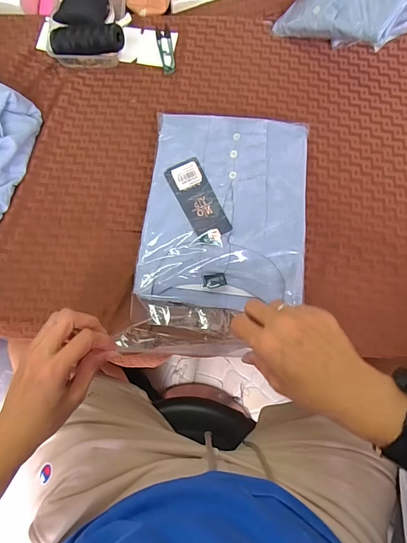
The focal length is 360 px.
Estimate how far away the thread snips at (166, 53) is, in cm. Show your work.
Opposite edges: (162, 29), (171, 73)
Physical size: about 7.5 cm
Size in the image = sqrt((171 - 162)^2 + (73 - 29)^2) = 45 px
Depth = focal length * physical size / size in the image = 360 * 7.5 / 45 = 60.0 cm
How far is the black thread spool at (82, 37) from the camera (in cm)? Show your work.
Opposite edges: (48, 40), (124, 39)
Physical size: about 11.7 cm
Size in the image = sqrt((124 - 48)^2 + (40 - 39)^2) = 76 px
Depth = focal length * physical size / size in the image = 360 * 11.7 / 76 = 55.4 cm
